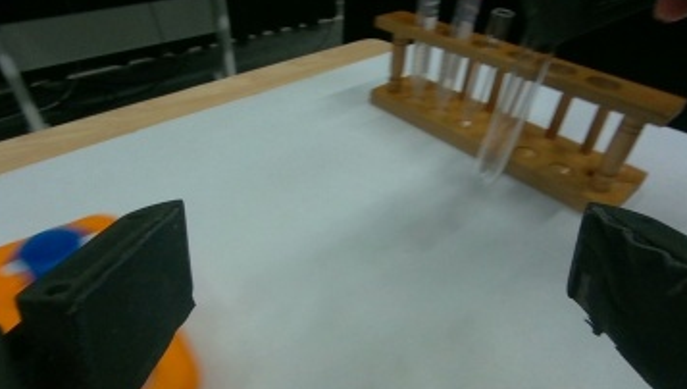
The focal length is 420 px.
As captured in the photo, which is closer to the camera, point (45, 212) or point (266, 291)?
point (266, 291)

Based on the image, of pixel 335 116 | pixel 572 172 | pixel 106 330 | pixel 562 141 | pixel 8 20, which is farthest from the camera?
pixel 8 20

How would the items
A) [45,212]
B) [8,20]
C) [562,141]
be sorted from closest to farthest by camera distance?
1. [45,212]
2. [562,141]
3. [8,20]

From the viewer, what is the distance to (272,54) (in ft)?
7.247

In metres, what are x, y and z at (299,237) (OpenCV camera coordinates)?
(-0.029, 0.029, 0.277)

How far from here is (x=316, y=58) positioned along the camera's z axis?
57.5cm

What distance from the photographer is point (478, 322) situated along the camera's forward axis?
0.230m

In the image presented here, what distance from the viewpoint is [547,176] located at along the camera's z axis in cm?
31.6

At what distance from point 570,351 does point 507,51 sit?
0.217 m

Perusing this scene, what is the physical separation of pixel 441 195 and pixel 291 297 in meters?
0.143

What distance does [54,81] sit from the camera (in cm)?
181.8

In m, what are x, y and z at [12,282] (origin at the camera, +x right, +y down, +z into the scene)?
(-0.147, 0.039, 0.182)

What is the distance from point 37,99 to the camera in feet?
5.569

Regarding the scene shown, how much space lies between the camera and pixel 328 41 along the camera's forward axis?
2.387 m

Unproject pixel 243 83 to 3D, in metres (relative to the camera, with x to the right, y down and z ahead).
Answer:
(-0.121, -0.134, 0.507)

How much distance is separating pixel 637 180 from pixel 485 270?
0.520 ft

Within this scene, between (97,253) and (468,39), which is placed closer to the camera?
(97,253)

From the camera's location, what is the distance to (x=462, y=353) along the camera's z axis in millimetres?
215

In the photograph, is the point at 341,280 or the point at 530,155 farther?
the point at 530,155

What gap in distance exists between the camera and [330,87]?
460 millimetres

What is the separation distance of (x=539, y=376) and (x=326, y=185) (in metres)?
0.189

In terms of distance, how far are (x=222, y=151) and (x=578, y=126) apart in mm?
335

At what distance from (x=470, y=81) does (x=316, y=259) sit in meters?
0.242
